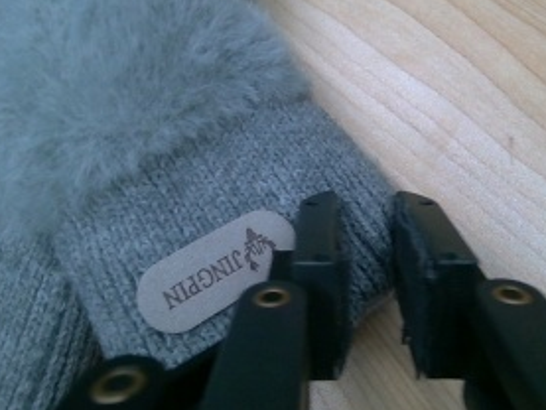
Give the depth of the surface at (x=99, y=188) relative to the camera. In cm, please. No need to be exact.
Approximately 12 cm.
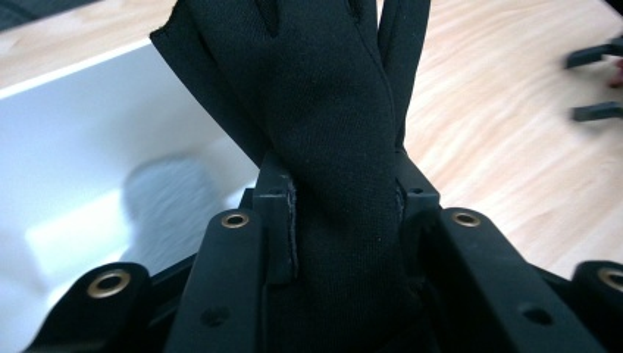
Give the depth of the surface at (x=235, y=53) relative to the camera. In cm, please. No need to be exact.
Approximately 9 cm.
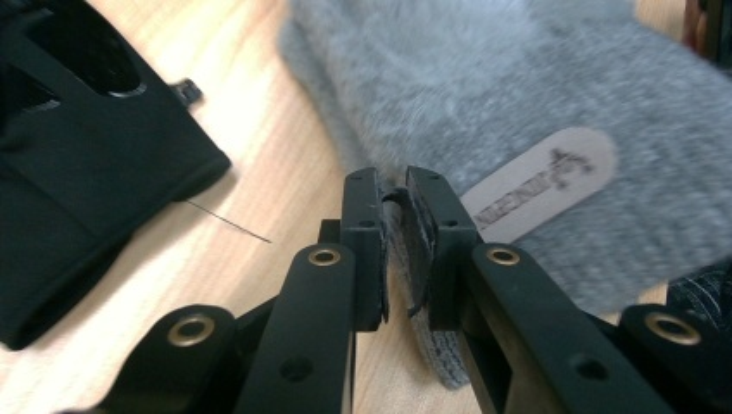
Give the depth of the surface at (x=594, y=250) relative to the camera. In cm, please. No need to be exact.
Approximately 9 cm.
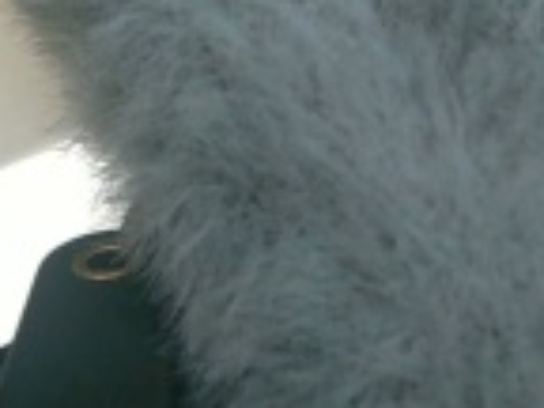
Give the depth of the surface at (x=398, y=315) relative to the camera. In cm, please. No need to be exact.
Approximately 6 cm.
